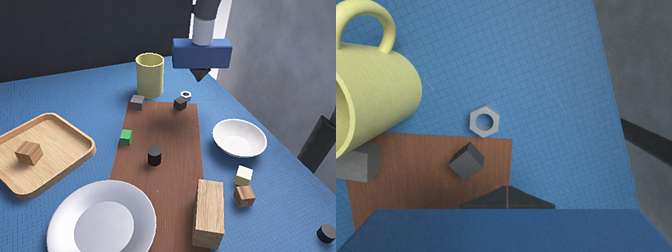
1. What's the camera's distance to the nut at column 480, row 128 (mm)?
About 234 mm from the camera.
2. Camera distance of the block at column 467, row 161 (mm)?
Around 228 mm.
3. How far back from the lens is the spot at pixel column 648, row 169 (mm)?
It's 566 mm away.
4. Tell me how far into the scene the mug at column 362, row 79 sits, measured from the camera. Use mm.
The mug at column 362, row 79 sits about 136 mm away.
5. Give the depth of the spot at pixel column 452, row 108 relative to the camera. Use mm.
Roughly 239 mm.
6. Okay, the spot at pixel column 613, row 140 versus the spot at pixel column 602, row 36: which one's closer to the camera?
Going with the spot at pixel column 613, row 140.
